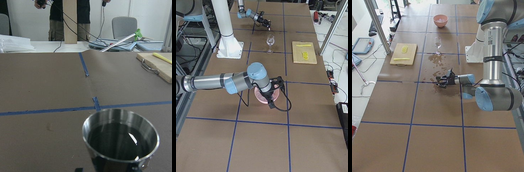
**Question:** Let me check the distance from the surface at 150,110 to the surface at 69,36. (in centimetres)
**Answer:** 102.7cm

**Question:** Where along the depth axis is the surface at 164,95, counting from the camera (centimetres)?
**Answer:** 38.1cm

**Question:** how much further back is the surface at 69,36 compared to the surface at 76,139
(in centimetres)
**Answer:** 97.6cm

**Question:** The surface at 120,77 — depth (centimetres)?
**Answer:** 46.9cm

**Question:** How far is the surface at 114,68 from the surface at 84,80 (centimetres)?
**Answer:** 13.4cm

